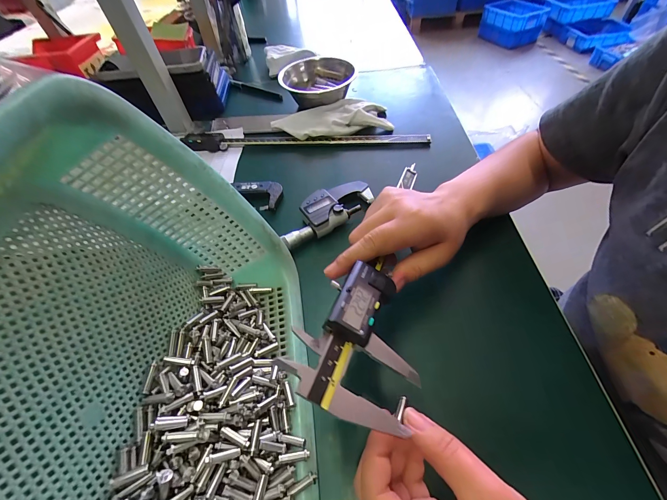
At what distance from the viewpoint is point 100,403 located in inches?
6.94

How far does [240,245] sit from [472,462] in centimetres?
22.9

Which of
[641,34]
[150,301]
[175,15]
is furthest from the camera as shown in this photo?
[641,34]

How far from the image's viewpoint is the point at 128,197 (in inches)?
8.26

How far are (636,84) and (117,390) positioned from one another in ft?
1.307

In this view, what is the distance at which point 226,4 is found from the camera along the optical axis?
52.3 cm

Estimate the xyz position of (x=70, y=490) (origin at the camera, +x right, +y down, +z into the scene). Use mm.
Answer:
(-136, 124, 152)

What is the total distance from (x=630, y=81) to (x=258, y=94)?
0.499 meters

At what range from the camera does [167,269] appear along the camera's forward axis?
239 mm

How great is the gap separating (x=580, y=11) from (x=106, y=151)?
2689 mm

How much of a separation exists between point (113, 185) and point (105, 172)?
0.011 metres

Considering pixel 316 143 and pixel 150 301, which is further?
pixel 316 143

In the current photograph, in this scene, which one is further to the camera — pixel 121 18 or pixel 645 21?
pixel 645 21

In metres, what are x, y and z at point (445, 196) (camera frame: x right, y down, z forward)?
(0.101, -0.048, 0.264)

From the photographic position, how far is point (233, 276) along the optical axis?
28.9cm

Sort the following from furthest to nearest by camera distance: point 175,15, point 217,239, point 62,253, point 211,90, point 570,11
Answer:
point 570,11
point 175,15
point 211,90
point 217,239
point 62,253

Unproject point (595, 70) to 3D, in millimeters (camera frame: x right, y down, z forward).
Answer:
(1467, -1001, 1643)

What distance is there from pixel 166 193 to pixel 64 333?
10.6cm

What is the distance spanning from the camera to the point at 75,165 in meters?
0.178

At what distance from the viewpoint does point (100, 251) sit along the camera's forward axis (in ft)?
0.635

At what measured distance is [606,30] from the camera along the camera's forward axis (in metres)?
1.746

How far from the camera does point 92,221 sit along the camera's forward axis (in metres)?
0.198

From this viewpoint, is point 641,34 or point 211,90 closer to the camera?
point 211,90
